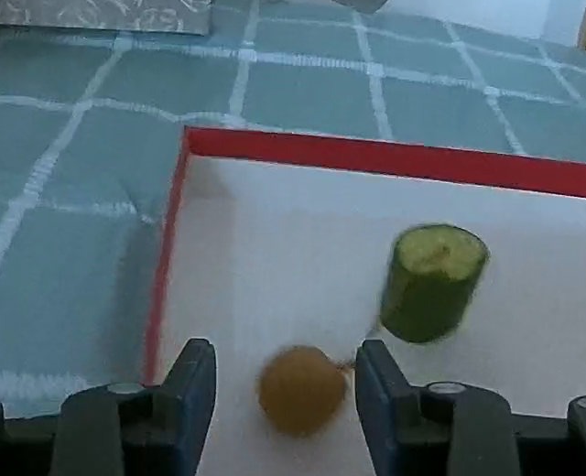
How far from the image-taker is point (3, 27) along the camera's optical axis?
1.540ft

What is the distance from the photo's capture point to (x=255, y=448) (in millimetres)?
205

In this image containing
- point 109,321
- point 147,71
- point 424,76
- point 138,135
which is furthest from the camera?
point 424,76

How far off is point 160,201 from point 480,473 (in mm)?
253

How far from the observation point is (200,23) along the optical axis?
472 millimetres

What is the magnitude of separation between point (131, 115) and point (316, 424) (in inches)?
9.26

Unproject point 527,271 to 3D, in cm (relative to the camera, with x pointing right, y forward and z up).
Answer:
(10.8, 30.3, -1.6)

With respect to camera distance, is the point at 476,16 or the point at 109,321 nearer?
the point at 109,321

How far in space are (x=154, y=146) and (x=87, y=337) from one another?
5.65 inches

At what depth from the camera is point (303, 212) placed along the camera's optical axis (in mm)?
318

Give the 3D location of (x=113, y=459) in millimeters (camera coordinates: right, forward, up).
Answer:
(-22, 80, -27)

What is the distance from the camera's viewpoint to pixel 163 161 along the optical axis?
0.342 meters

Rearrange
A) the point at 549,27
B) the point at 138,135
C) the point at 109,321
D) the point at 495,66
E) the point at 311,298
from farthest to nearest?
the point at 549,27, the point at 495,66, the point at 138,135, the point at 311,298, the point at 109,321

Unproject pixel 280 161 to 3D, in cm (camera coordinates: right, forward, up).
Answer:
(-0.6, 31.6, 3.5)

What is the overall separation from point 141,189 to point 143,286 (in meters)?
0.069

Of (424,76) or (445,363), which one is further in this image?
(424,76)

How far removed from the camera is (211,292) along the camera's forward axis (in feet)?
0.862

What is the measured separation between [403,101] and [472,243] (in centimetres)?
22.9

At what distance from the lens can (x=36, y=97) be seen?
1.265 ft

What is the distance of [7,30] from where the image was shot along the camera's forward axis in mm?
467

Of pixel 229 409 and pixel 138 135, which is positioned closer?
pixel 229 409

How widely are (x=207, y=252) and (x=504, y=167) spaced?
156mm

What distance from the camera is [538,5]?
0.790 m
